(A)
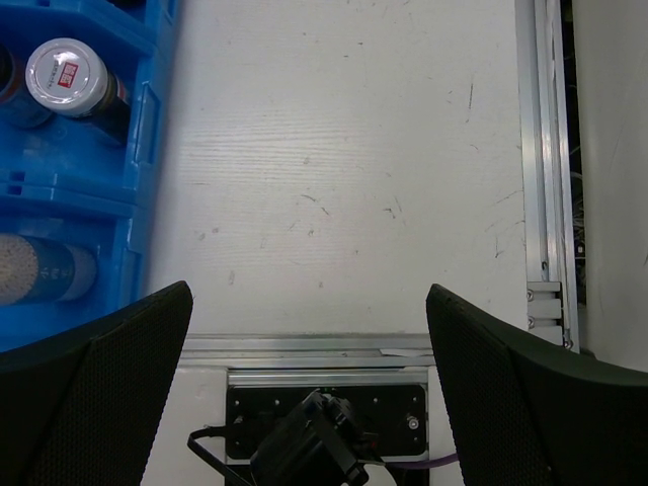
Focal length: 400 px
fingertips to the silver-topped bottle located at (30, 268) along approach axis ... 9.2 cm.
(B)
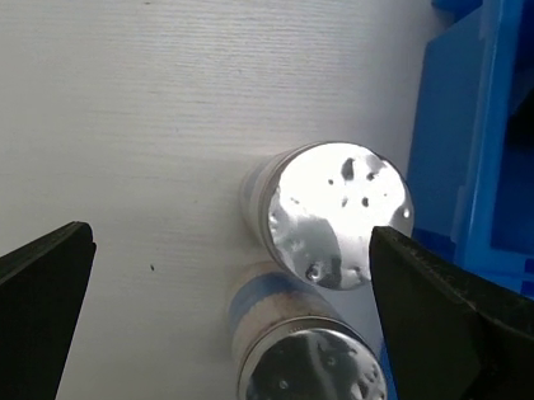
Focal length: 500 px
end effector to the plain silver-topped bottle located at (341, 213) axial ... 2.8 cm.
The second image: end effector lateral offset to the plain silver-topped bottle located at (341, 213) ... Right 4.1 cm.
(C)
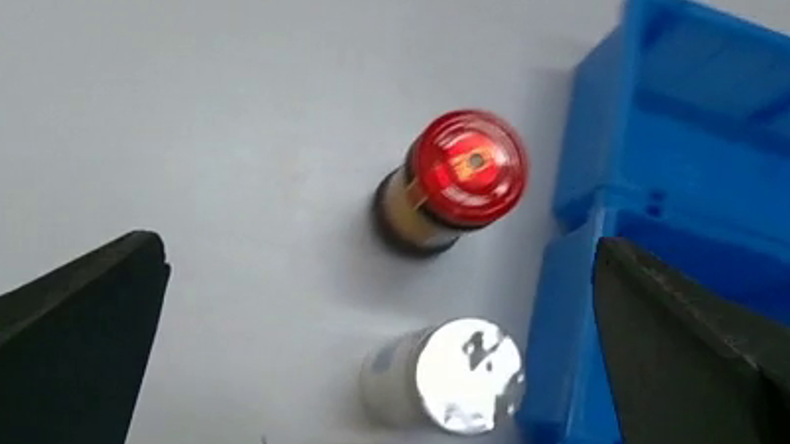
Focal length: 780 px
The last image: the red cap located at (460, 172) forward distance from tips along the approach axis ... 18.5 cm.
